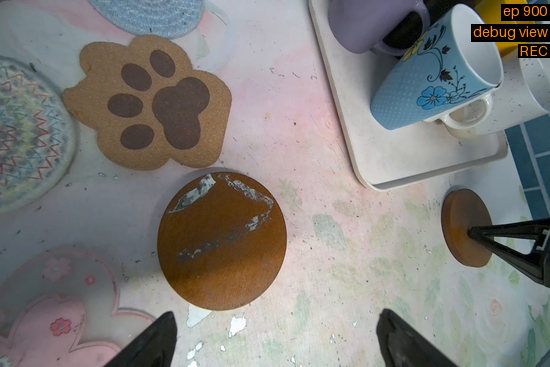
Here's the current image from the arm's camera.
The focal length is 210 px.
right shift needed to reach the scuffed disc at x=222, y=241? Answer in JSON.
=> {"value": false}
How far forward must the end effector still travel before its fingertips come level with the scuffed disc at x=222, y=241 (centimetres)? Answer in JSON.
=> {"value_cm": 8}
